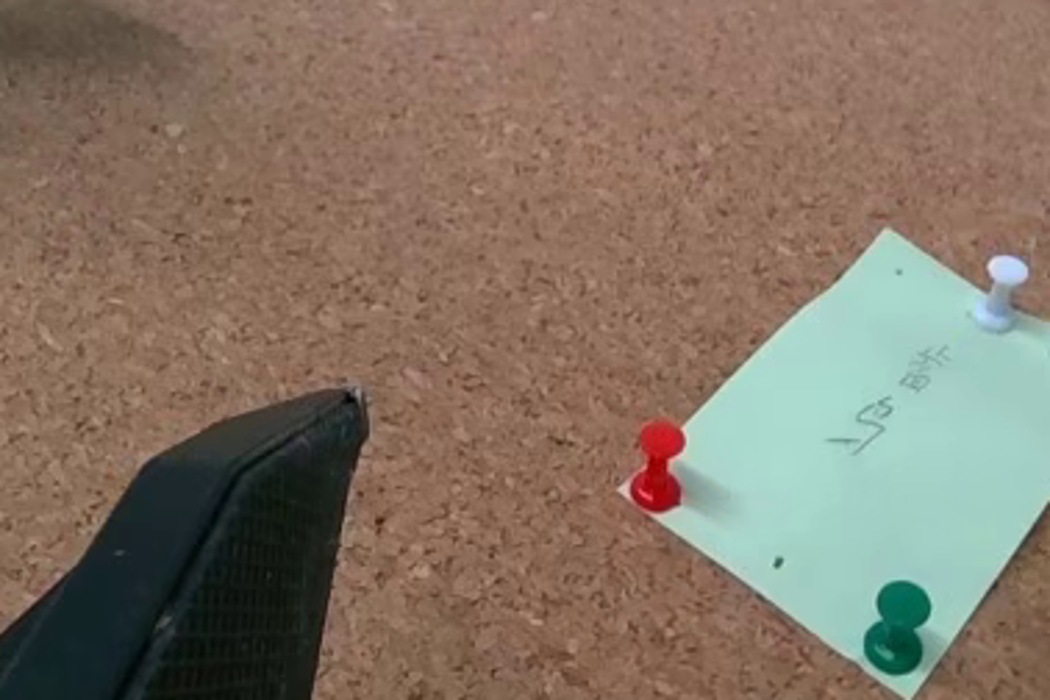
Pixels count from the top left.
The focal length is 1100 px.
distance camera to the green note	16.4 cm
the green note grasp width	4.9 cm
